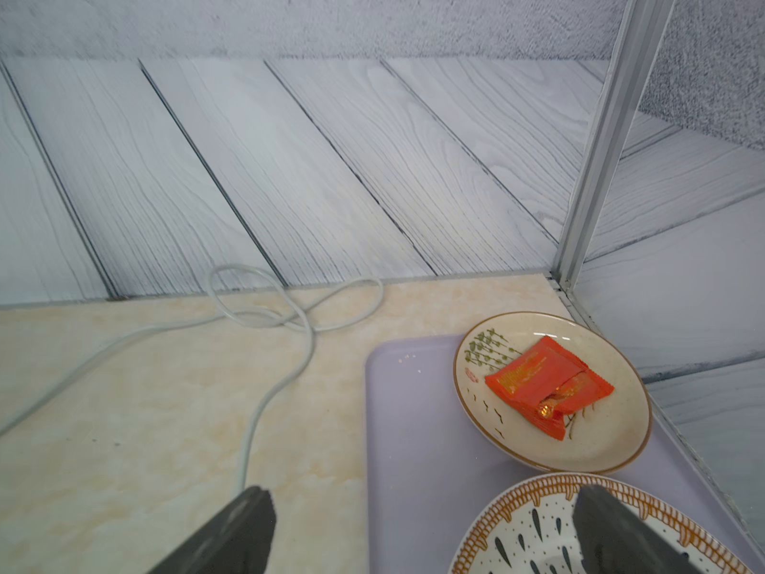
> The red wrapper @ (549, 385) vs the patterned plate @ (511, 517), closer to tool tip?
the patterned plate
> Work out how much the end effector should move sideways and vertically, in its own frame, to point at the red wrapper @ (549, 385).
right: 11.3 cm; down: 11.0 cm
